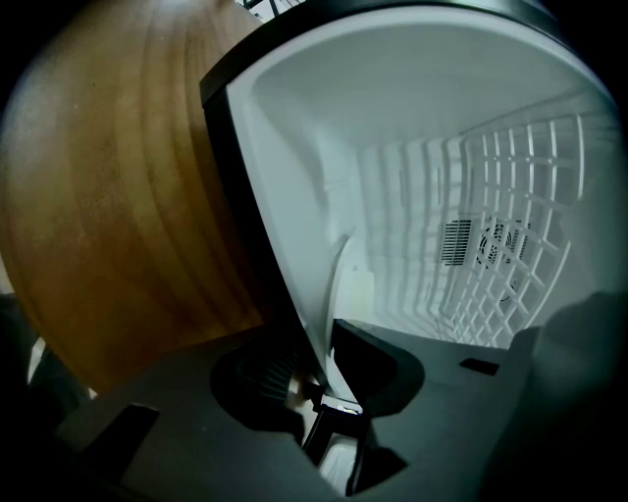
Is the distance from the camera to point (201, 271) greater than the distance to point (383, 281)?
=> No.
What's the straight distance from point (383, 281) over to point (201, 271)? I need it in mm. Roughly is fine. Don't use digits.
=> Three hundred ten millimetres.
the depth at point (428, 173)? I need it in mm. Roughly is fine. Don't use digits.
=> One hundred seventy-three millimetres.
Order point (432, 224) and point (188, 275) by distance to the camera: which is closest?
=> Point (188, 275).
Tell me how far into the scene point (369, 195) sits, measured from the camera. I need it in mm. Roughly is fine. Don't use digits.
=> Two hundred twenty-five millimetres.
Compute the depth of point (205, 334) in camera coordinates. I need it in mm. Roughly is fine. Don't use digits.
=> Seventy-nine millimetres.
